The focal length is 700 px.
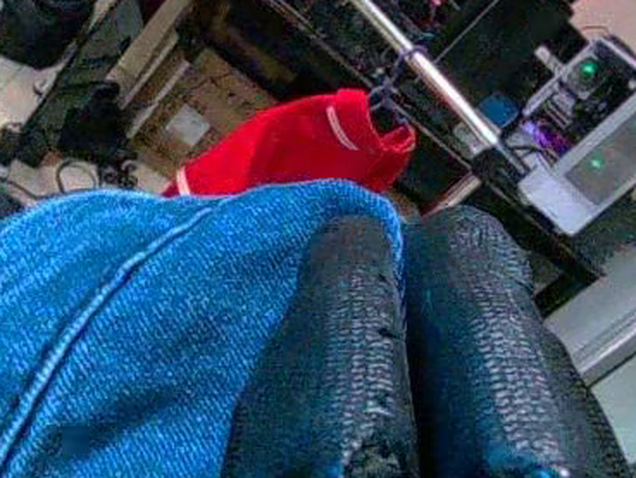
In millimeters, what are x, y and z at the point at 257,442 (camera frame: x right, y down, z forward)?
(-5, 17, 61)

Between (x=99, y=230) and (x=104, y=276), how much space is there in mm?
14

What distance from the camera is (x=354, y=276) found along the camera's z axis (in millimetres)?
73

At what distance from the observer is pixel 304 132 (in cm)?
88.3

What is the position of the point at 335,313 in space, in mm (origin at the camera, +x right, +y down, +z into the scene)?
(2, 7, 67)

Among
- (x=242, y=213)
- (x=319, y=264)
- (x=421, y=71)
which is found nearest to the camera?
(x=319, y=264)

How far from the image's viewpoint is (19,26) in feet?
0.595

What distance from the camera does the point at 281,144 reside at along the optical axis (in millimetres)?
881

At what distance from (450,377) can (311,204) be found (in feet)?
0.149

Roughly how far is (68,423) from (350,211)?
4.8cm

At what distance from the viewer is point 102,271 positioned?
10.5cm

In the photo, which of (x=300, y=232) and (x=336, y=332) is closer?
(x=336, y=332)

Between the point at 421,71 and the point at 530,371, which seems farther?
the point at 421,71

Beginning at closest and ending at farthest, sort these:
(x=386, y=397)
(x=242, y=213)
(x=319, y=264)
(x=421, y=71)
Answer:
(x=386, y=397)
(x=319, y=264)
(x=242, y=213)
(x=421, y=71)

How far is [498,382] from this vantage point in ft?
0.201

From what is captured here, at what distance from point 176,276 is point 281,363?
39 millimetres

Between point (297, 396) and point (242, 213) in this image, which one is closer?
point (297, 396)

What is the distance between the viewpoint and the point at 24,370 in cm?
9.6

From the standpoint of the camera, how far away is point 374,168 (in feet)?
2.969

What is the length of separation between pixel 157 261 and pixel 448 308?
0.152ft

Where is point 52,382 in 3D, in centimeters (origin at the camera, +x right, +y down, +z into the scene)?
(-3.5, 1.9, 9.4)

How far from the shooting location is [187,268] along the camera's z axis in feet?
0.329
